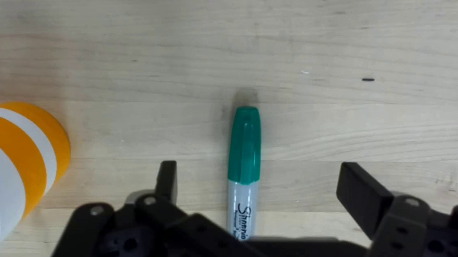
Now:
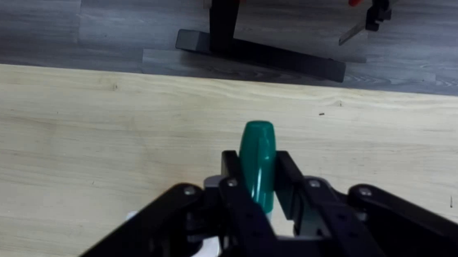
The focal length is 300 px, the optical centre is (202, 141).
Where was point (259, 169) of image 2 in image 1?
moved
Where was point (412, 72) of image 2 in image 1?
out of view
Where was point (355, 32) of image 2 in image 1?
out of view
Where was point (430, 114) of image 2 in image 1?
out of view
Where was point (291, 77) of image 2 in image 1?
out of view
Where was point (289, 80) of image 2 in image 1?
out of view
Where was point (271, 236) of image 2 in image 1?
on the gripper
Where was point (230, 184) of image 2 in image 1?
on the gripper
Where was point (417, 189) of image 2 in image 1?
[440, 55]
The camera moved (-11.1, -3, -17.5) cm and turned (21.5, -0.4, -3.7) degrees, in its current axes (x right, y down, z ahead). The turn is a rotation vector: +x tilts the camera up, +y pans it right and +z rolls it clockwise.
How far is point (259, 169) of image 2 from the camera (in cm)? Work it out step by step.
In image 1: it moved, so can't triangulate
Depth: about 15.8 cm
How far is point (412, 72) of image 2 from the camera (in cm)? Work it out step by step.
In image 1: out of view, so can't triangulate
Depth: about 125.0 cm
